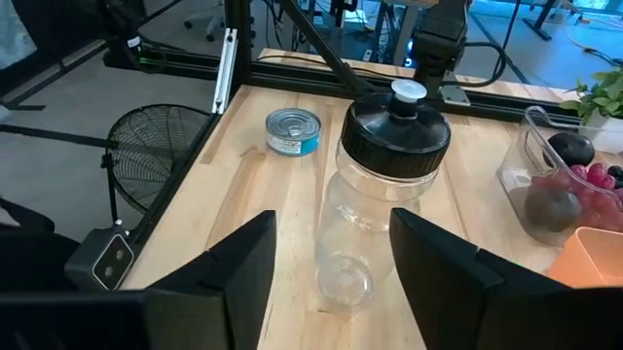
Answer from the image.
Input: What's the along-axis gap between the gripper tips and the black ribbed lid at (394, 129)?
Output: 8.6cm
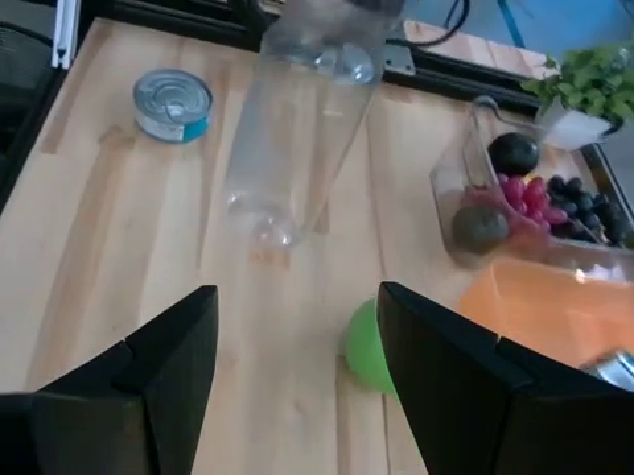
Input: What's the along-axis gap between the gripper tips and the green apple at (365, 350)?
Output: 19.1cm
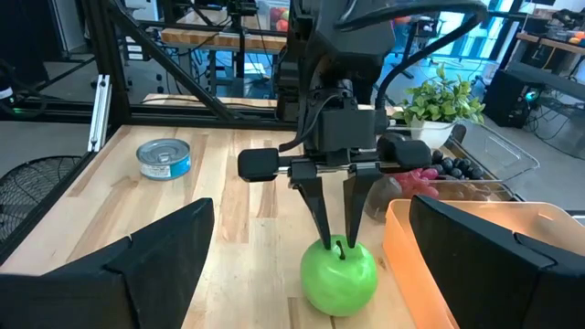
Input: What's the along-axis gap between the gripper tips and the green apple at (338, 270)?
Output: 13.7cm
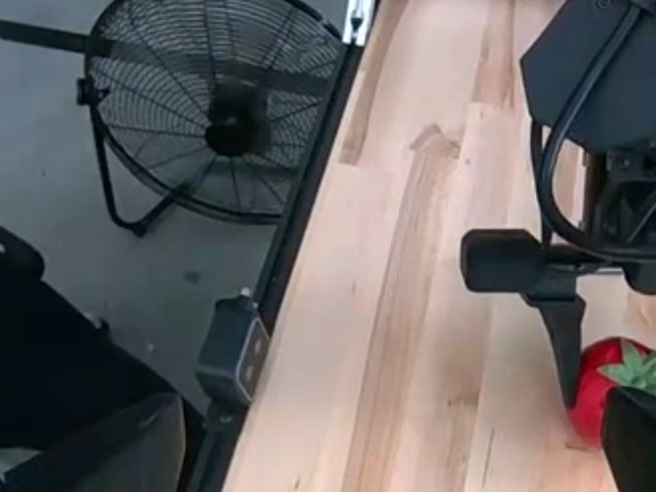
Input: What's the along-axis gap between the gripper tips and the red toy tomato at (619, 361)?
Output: 23.6cm
